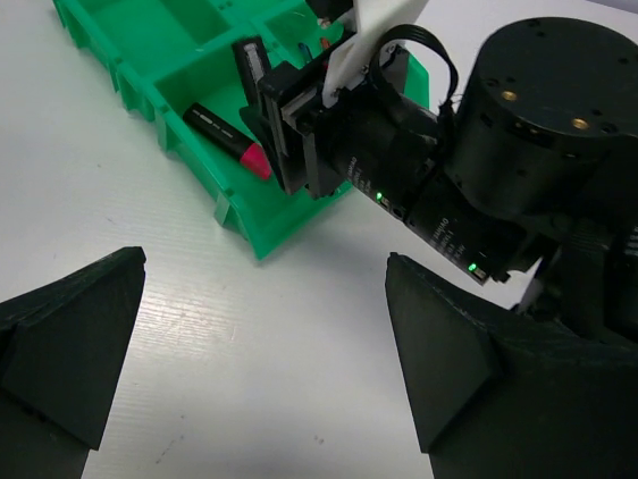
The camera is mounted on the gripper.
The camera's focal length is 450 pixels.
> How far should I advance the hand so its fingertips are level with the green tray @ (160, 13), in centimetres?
~39.7 centimetres
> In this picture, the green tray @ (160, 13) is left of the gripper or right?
left
